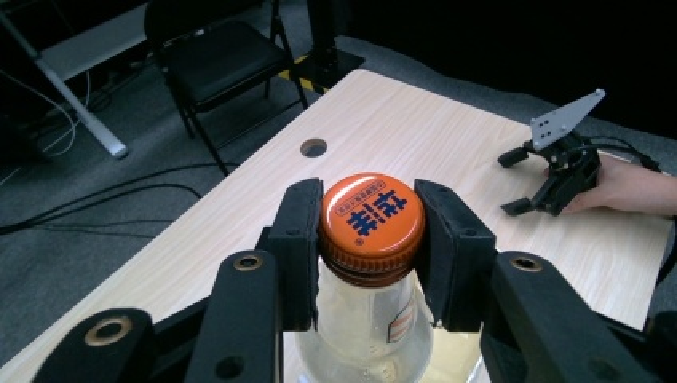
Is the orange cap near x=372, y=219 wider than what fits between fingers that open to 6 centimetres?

no

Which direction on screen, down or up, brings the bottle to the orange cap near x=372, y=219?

up

